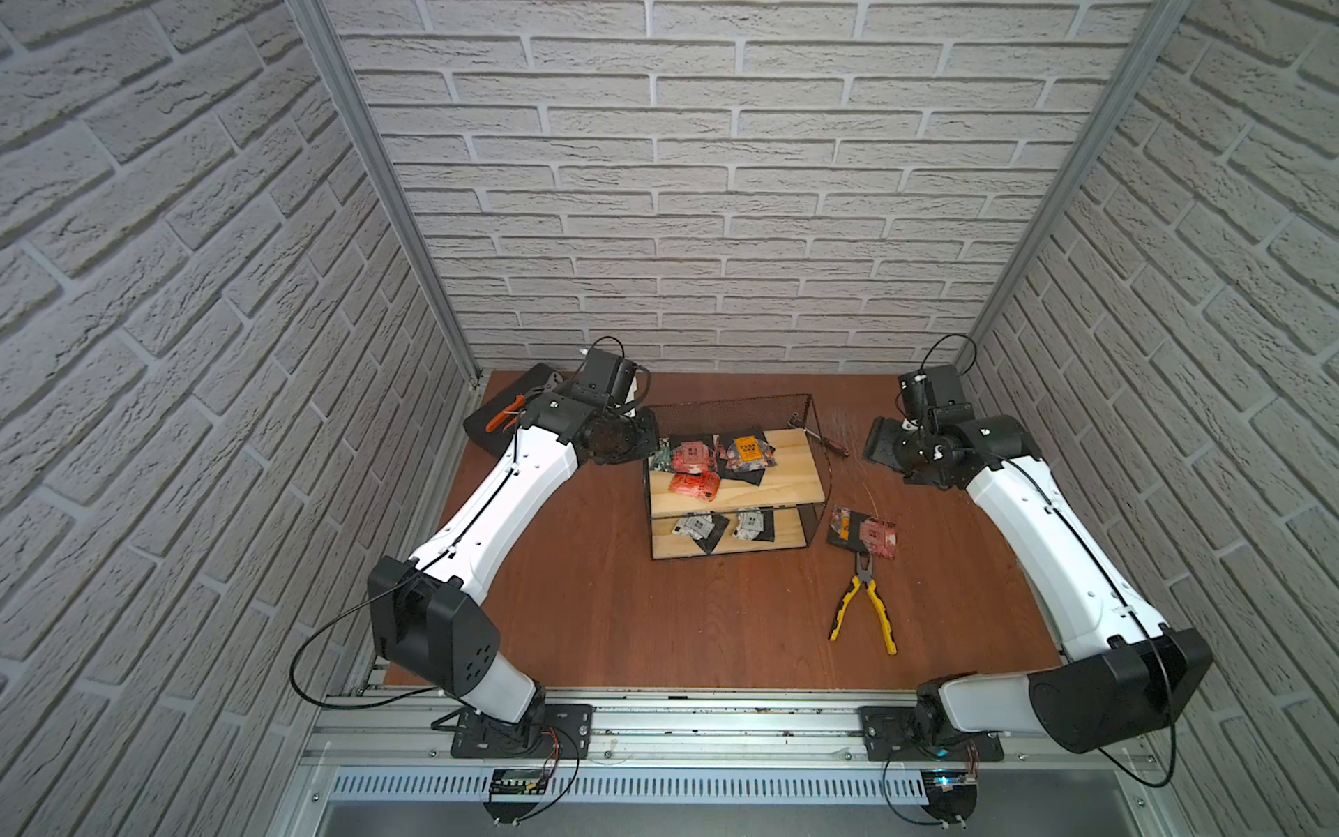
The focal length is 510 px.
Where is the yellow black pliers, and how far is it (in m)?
(863, 561), 0.923 m
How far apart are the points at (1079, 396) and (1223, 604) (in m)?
0.359
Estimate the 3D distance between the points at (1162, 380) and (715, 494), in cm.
65.9
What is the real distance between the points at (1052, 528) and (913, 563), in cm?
51.2
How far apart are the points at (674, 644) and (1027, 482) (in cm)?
58.8
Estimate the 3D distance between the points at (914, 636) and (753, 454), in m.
0.408
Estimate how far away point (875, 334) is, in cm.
118.3
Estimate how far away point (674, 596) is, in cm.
89.0
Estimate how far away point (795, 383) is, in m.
1.227
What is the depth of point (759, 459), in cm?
85.9
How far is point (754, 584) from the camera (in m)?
0.903
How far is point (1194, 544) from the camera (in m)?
0.671
